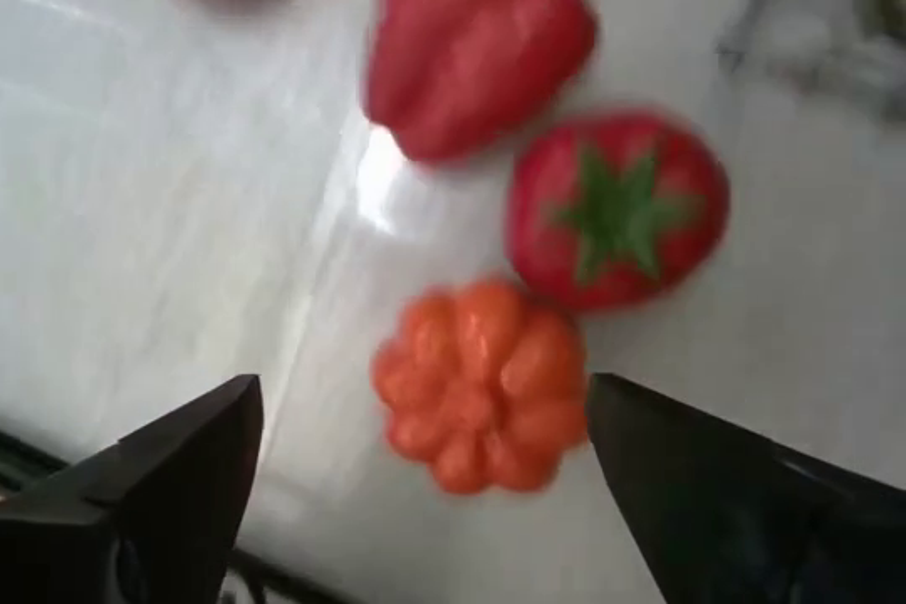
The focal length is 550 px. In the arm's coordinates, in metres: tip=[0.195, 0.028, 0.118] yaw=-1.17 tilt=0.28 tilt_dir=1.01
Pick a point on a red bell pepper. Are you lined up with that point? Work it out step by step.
Red bell pepper: pixel (472, 67)
Spot straight below the gripper: (442, 335)
Error right in the picture ≈ 0.009 m
Error up in the picture ≈ 0.084 m
Picture right, in the arm's axes = (cos(yaw), sin(yaw)) = (cos(-1.17), sin(-1.17)) = (0.390, -0.921)
Picture up, in the arm's axes = (-sin(yaw), cos(yaw)) = (0.921, 0.390)
Move = error right × picture right + error up × picture up = 0.009 × (0.390, -0.921) + 0.084 × (0.921, 0.390) = (0.081, 0.024) m
Goal = tip + move = (0.195, 0.028) + (0.081, 0.024) = (0.276, 0.052) m
Length of the move = √(0.081² + 0.024²) = 0.084 m
Lined up (within 0.02 m)? 0.084 ≥ 0.02, so no
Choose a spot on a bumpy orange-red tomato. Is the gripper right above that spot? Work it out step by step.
Bumpy orange-red tomato: pixel (484, 385)
Spot straight below the gripper: (442, 335)
Error right in the picture ≈ 0.014 m
Error up in the picture ≈ -0.016 m
Picture right, in the arm's axes = (cos(yaw), sin(yaw)) = (cos(-1.17), sin(-1.17)) = (0.390, -0.921)
Picture up, in the arm's axes = (-sin(yaw), cos(yaw)) = (0.921, 0.390)
Move = error right × picture right + error up × picture up = 0.014 × (0.390, -0.921) + (-0.016) × (0.921, 0.390) = (-0.009, -0.019) m
Goal = tip + move = (0.195, 0.028) + (-0.009, -0.019) = (0.186, 0.009) m
Length of the move = √((-0.009)² + (-0.019)²) = 0.021 m
Lined up (within 0.02 m)? 0.021 ≥ 0.02, so no
